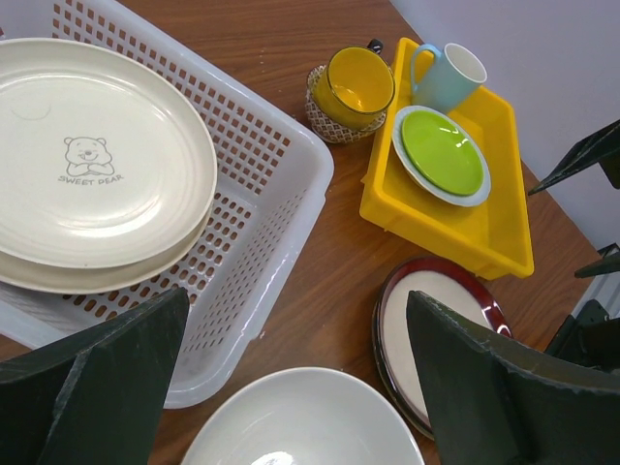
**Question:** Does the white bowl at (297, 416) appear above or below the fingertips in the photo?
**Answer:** below

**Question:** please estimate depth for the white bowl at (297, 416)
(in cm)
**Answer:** ~29.0 centimeters

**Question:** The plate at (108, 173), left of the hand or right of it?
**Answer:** left

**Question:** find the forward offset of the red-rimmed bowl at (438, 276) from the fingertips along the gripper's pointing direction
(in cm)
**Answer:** ~18.6 centimeters

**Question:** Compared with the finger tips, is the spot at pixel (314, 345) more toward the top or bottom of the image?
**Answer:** bottom

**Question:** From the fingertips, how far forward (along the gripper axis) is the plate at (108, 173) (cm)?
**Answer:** ~16.1 centimeters

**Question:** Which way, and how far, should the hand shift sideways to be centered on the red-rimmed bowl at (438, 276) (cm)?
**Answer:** right 15.7 centimeters

